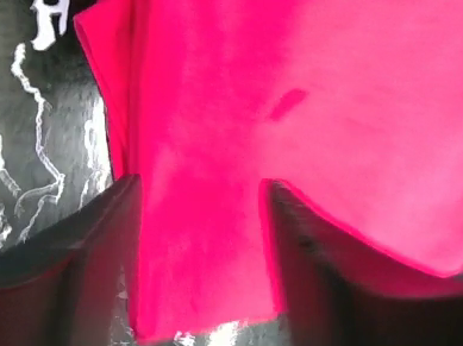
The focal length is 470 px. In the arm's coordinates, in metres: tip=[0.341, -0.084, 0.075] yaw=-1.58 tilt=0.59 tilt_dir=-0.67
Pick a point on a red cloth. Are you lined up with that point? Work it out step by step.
Red cloth: pixel (350, 61)
Going straight down, the gripper lands at: (156, 130)
Gap right in the picture ≈ 0.095 m
Gap up in the picture ≈ 0.021 m
Picture right, in the arm's axes = (cos(yaw), sin(yaw)) = (cos(-1.58), sin(-1.58)) = (-0.009, -1.000)
Picture up, in the arm's axes = (-sin(yaw), cos(yaw)) = (1.000, -0.009)
Move = gap right × picture right + gap up × picture up = 0.095 × (-0.009, -1.000) + 0.021 × (1.000, -0.009) = (0.020, -0.095) m
New position = tip + move = (0.341, -0.084) + (0.020, -0.095) = (0.361, -0.179) m
Length of the move = √(0.020² + (-0.095)²) = 0.097 m
Lined up (within 0.02 m)? 0.097 ≥ 0.02, so no
